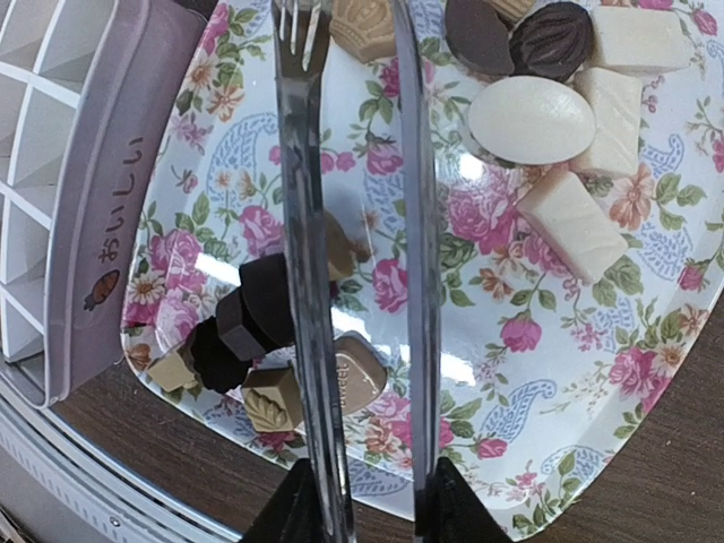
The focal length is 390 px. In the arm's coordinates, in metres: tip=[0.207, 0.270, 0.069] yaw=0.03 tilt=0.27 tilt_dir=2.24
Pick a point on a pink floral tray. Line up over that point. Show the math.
Pink floral tray: pixel (557, 364)
Where the gripper would land: (395, 383)
Gap right in the picture: about 0.062 m
Gap up in the picture: about 0.008 m
Picture right, in the arm's axes = (cos(yaw), sin(yaw)) = (cos(0.03), sin(0.03)) = (1.000, 0.030)
Picture up, in the arm's axes = (-sin(yaw), cos(yaw)) = (-0.030, 1.000)
Move = gap right * picture right + gap up * picture up = 0.062 * (1.000, 0.030) + 0.008 * (-0.030, 1.000) = (0.062, 0.010) m
Target = tip + move = (0.207, 0.270) + (0.062, 0.010) = (0.269, 0.280) m
Length of the move = sqrt(0.062^2 + 0.010^2) = 0.063 m
Already lined up (within 0.02 m)? 0.063 >= 0.02, so no
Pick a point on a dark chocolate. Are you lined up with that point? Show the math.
Dark chocolate: pixel (551, 42)
Where the gripper would land: (395, 383)
Gap right in the picture: about 0.052 m
Gap up in the picture: about 0.121 m
Picture right, in the arm's axes = (cos(yaw), sin(yaw)) = (cos(0.03), sin(0.03)) = (1.000, 0.030)
Picture up, in the arm's axes = (-sin(yaw), cos(yaw)) = (-0.030, 1.000)
Move = gap right * picture right + gap up * picture up = 0.052 * (1.000, 0.030) + 0.121 * (-0.030, 1.000) = (0.048, 0.123) m
Target = tip + move = (0.207, 0.270) + (0.048, 0.123) = (0.255, 0.393) m
Length of the move = sqrt(0.048^2 + 0.123^2) = 0.132 m
Lined up (within 0.02 m)? 0.132 >= 0.02, so no
